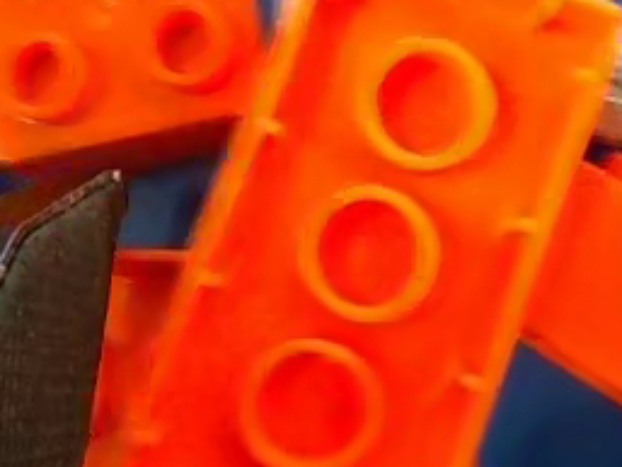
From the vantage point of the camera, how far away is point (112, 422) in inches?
3.87

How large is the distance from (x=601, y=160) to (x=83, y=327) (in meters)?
0.062

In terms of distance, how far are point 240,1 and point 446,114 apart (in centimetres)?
2.9

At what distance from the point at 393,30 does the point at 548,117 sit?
0.71 inches

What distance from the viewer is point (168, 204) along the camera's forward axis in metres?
0.119

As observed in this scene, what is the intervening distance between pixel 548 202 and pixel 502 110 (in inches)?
0.41

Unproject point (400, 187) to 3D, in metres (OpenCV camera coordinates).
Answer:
(0.009, -0.005, 0.096)

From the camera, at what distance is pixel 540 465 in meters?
0.115

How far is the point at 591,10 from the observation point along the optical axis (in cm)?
9.5

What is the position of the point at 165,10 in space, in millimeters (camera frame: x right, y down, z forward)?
(-17, -25, 107)

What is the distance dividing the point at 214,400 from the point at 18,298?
0.027m

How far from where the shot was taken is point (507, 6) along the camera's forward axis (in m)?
0.096

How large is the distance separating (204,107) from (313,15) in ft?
0.059

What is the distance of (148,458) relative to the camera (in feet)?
0.304

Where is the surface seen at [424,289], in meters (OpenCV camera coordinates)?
(0.011, 0.005, 0.092)

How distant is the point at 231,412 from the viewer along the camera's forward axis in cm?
9.4

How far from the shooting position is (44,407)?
7.9 cm

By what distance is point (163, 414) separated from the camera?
0.306 feet
